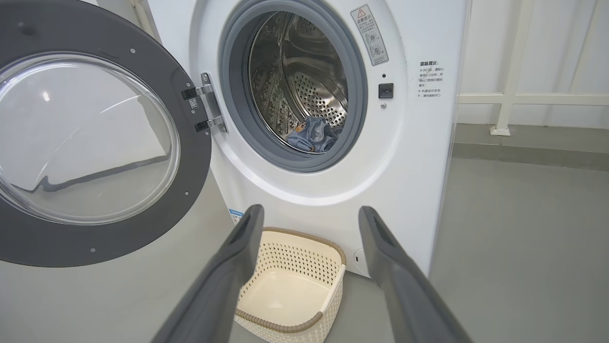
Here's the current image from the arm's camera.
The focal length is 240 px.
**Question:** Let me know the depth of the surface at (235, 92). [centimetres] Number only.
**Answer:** 52.3

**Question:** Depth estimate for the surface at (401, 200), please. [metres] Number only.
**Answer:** 0.411

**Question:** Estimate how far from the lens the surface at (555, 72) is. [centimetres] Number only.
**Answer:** 80.6

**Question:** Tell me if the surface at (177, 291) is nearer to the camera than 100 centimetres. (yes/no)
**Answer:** yes

